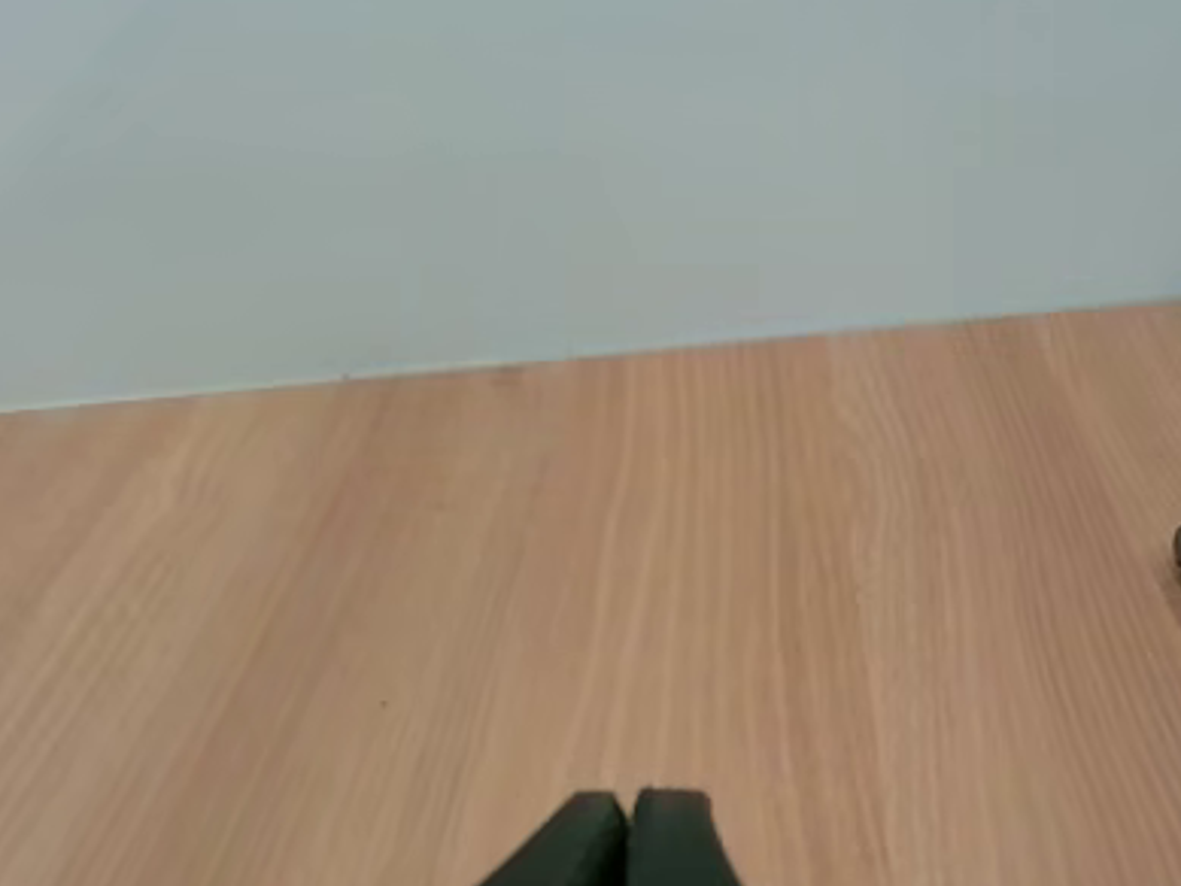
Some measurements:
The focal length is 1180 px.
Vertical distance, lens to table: 9 in
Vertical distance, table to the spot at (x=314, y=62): 5 in
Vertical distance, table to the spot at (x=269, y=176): 3 in
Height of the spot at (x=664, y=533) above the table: 0 in
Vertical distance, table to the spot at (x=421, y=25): 5 in
